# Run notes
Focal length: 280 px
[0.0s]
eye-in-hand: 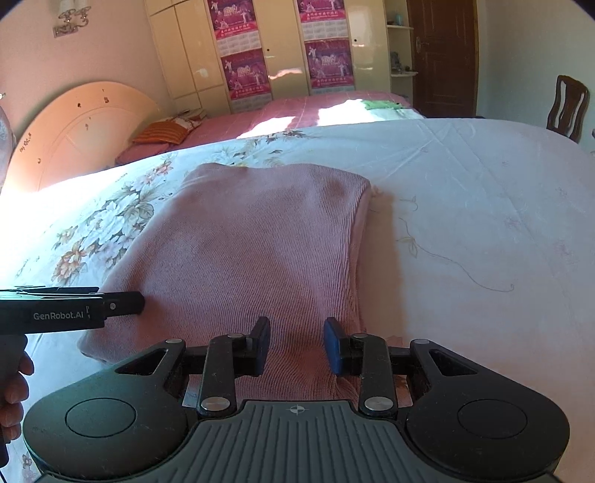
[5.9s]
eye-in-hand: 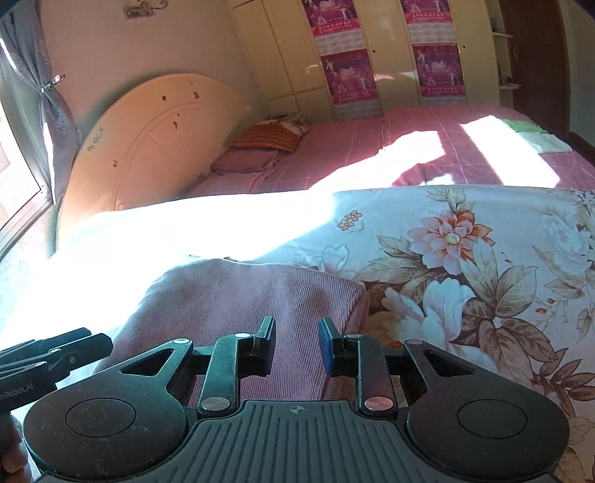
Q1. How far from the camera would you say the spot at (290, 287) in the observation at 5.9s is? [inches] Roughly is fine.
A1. 9 inches

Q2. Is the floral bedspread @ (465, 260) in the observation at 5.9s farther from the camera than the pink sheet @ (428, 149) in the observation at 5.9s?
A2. no

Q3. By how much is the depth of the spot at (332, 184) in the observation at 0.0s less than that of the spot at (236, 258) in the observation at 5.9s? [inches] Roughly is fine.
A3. 2 inches

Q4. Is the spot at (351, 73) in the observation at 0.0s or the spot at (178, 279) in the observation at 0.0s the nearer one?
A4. the spot at (178, 279) in the observation at 0.0s

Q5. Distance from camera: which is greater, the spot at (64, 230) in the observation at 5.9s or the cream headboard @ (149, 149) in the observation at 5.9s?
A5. the cream headboard @ (149, 149) in the observation at 5.9s

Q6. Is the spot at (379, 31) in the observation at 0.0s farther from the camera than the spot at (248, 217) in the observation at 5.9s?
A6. yes

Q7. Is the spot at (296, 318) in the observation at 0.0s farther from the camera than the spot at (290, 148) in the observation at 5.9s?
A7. no

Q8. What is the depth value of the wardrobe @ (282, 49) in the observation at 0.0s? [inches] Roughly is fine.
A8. 76 inches

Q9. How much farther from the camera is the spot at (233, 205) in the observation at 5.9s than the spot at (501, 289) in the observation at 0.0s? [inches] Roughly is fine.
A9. 10 inches

